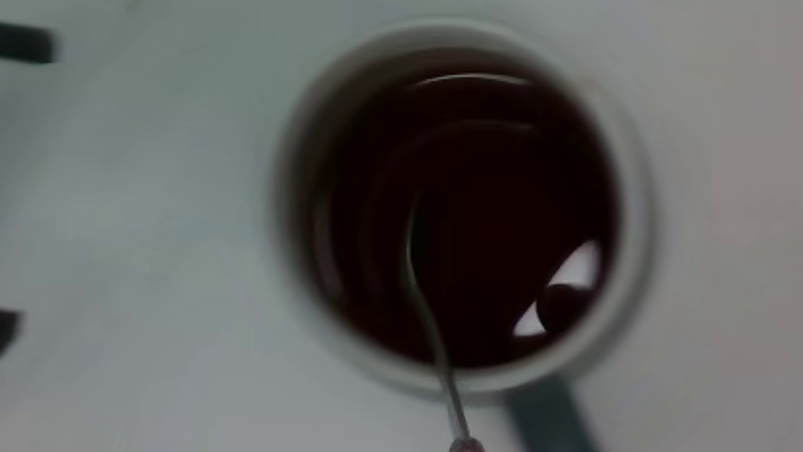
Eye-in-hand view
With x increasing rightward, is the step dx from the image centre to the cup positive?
yes
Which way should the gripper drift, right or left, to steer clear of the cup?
left
